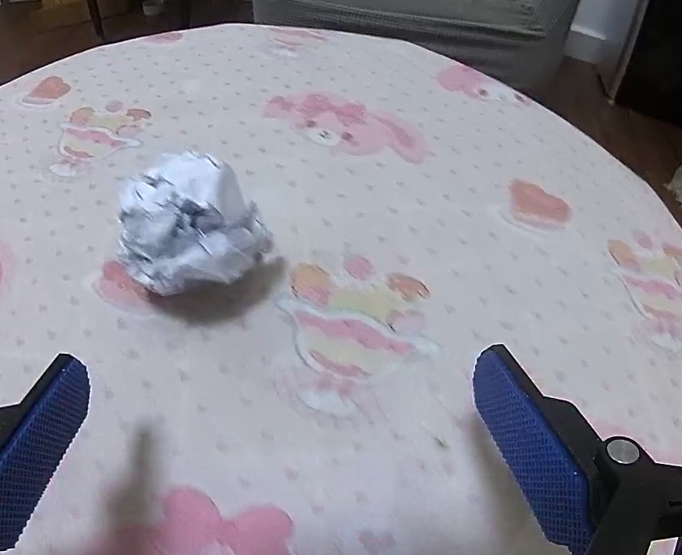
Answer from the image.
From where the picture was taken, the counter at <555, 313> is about 171 mm away.
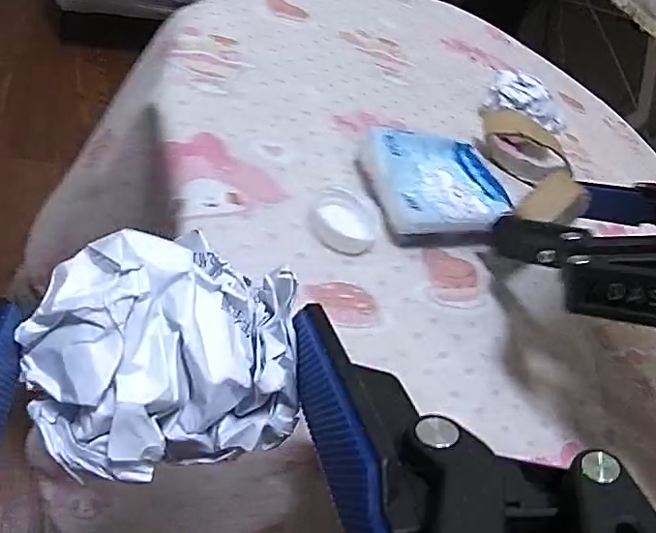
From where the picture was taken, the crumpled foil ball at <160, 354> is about 105 mm away.
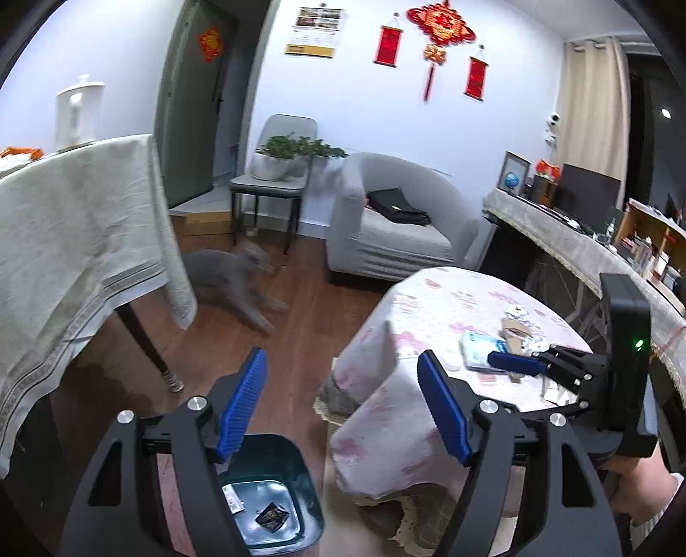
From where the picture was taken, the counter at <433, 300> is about 414 mm away.
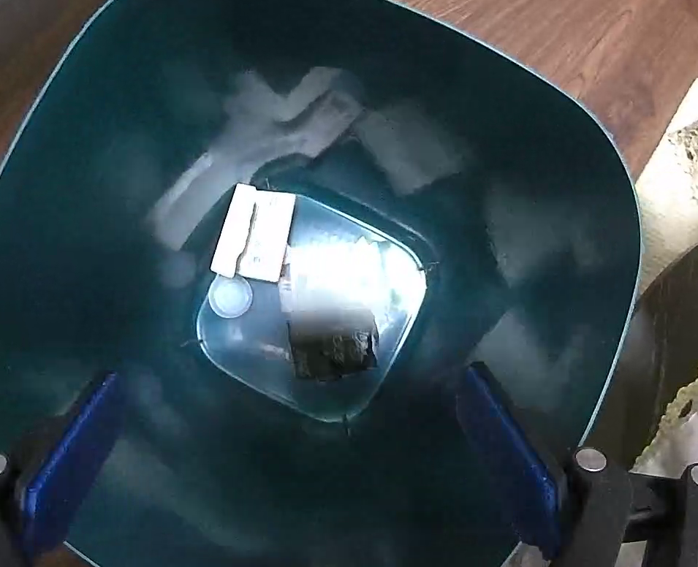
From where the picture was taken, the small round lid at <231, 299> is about 391 mm away.
